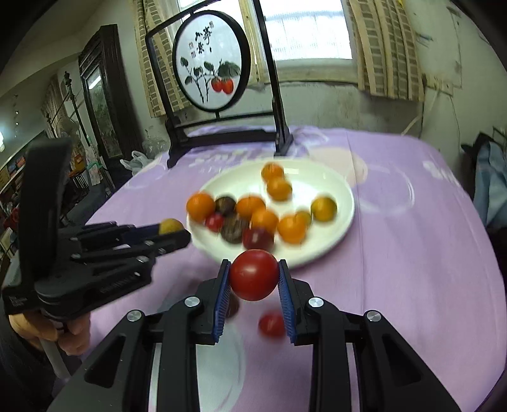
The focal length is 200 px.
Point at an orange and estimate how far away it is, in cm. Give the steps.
Location: (199, 205)
Edge pixels: (191, 196), (208, 216)
Size in pixels = √((208 − 191)² + (216 − 196)²) = 26 px
True size ≈ 3.8 cm
Distance = focal length × true size ÷ size in pixels = 200 × 3.8 ÷ 26 = 29.2 cm
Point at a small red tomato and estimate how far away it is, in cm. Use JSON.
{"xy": [272, 326], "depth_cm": 15.9}
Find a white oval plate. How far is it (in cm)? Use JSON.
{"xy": [312, 179], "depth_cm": 33.6}
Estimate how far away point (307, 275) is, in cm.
22.0
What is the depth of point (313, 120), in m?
0.95
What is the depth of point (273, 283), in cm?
10.7
